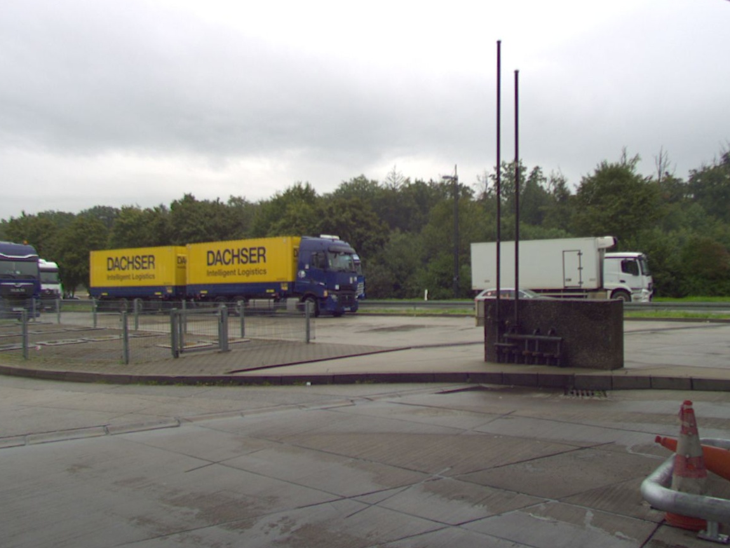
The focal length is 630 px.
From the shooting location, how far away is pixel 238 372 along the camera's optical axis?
32.4 ft

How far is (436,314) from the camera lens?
30976 mm

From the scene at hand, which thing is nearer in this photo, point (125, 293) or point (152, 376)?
point (152, 376)

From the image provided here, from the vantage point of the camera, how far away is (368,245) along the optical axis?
53.2 meters

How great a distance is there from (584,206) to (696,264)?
818 cm

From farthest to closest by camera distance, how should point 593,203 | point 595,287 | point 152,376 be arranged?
point 593,203
point 595,287
point 152,376

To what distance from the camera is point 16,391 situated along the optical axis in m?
9.54

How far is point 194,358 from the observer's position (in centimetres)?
1184

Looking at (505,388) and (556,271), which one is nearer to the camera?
(505,388)

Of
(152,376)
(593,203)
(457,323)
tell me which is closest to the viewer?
(152,376)

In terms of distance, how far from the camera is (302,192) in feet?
186

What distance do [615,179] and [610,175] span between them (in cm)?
45

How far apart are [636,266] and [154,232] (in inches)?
1762

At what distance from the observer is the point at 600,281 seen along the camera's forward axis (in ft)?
118

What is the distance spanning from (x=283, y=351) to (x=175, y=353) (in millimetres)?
2214

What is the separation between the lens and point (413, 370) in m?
9.83

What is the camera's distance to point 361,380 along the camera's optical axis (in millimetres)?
9526

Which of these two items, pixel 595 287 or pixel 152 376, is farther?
pixel 595 287

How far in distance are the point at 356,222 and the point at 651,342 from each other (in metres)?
39.1

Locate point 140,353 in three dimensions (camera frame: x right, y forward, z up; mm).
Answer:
(-4531, 12740, -1563)

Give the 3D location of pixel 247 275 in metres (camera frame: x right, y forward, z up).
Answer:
(-6.17, 33.16, -0.08)

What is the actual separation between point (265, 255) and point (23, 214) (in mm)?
57457

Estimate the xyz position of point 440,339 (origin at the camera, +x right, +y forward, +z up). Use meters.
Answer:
(2.09, 17.47, -1.74)
